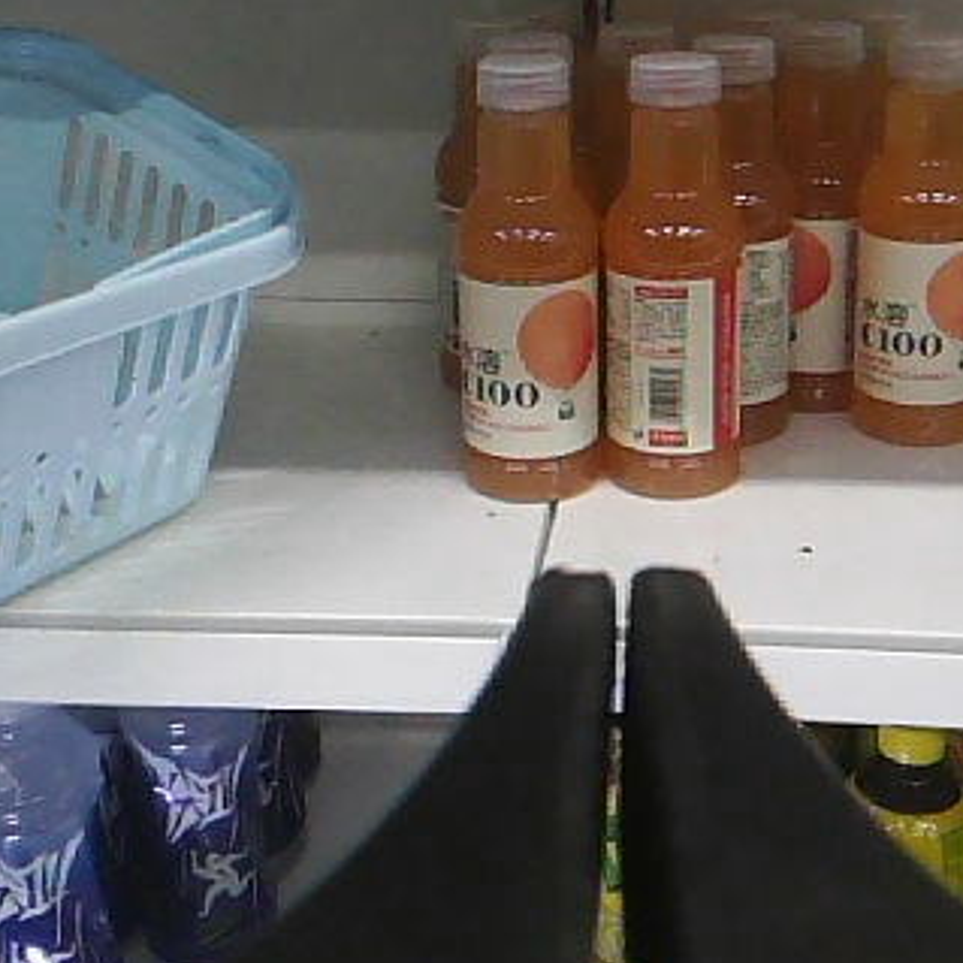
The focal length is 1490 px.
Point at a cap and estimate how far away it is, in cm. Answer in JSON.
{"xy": [668, 79], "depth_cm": 62.9}
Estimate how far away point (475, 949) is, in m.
0.068
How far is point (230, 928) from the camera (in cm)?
80.0
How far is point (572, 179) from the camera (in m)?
0.651
